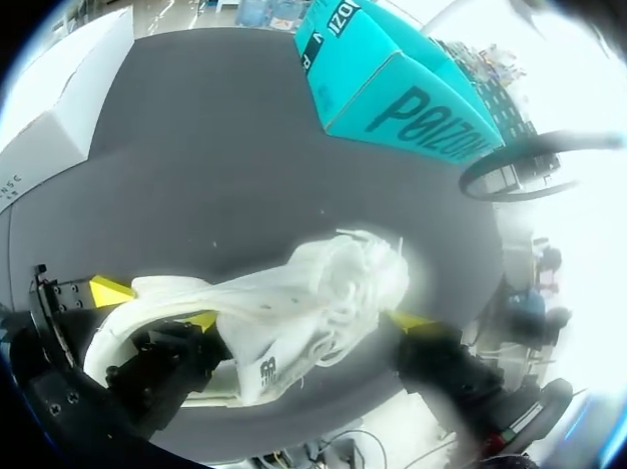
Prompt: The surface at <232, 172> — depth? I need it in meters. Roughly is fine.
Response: 0.20m

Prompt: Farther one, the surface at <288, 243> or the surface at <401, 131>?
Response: The surface at <401, 131>

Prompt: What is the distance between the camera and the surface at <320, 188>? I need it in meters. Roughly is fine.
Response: 0.24m

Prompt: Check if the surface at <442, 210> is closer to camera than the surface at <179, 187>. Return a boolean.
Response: False

